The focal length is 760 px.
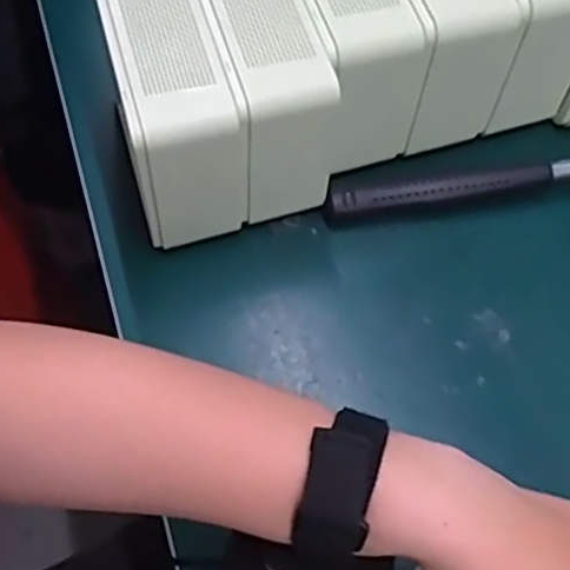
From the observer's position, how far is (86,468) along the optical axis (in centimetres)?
28.4

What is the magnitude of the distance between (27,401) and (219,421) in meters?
0.073

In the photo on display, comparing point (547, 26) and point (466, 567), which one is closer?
point (466, 567)

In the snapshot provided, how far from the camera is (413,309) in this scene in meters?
0.444

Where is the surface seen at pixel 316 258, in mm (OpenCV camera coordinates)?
(18, -15, 467)

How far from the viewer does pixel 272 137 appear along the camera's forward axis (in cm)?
41.5

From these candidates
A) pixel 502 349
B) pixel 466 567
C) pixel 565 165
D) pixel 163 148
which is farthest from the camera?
pixel 565 165

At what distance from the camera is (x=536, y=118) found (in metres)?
0.510

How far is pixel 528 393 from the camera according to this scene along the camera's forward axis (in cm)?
42.3

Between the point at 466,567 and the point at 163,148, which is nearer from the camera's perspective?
the point at 466,567

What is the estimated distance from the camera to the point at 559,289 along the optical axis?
45.2 cm

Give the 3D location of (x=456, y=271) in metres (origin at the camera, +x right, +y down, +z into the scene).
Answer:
(0.099, -0.007, 0.453)

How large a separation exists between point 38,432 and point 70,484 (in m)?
0.024

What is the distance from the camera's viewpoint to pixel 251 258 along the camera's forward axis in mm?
468

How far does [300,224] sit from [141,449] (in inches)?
8.75

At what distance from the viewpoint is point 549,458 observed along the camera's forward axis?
40.9cm

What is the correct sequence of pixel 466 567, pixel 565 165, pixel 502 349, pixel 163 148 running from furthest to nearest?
pixel 565 165 → pixel 502 349 → pixel 163 148 → pixel 466 567

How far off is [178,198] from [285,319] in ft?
0.306

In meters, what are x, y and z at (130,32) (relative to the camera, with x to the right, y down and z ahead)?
(-0.083, -0.134, 0.413)

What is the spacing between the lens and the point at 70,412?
0.922 feet

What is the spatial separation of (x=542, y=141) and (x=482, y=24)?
118 millimetres

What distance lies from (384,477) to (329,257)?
212mm

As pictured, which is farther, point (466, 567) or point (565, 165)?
point (565, 165)
